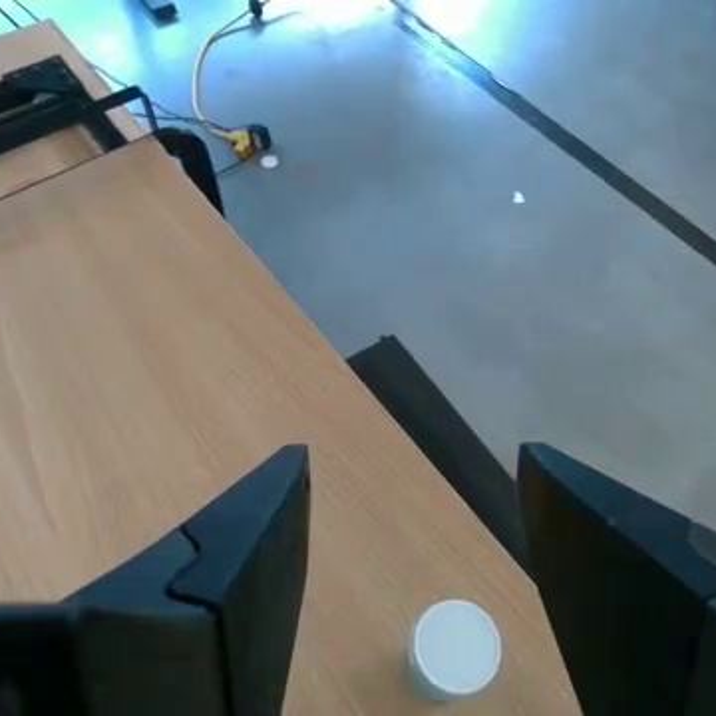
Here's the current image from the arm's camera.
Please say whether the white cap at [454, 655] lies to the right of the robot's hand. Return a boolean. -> true
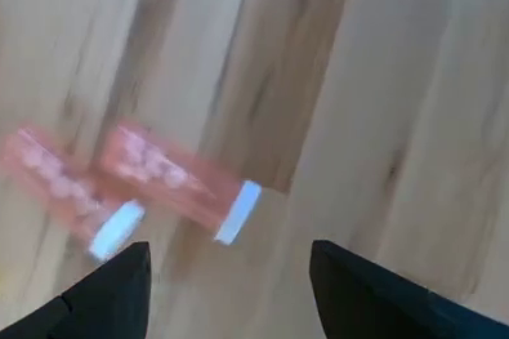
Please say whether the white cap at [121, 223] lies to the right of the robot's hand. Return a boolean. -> false
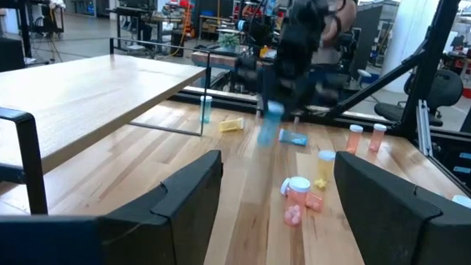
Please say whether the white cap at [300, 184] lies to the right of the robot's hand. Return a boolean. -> true
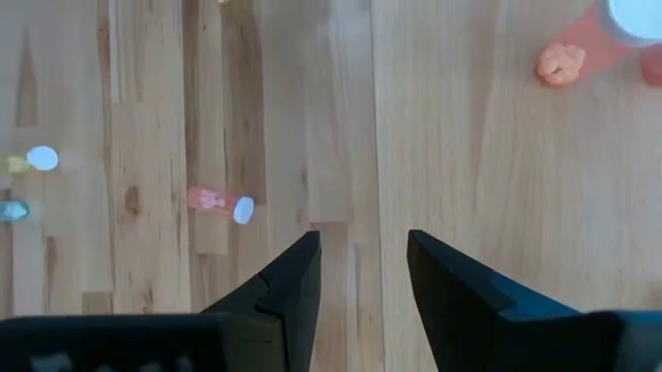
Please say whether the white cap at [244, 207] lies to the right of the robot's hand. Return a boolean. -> false
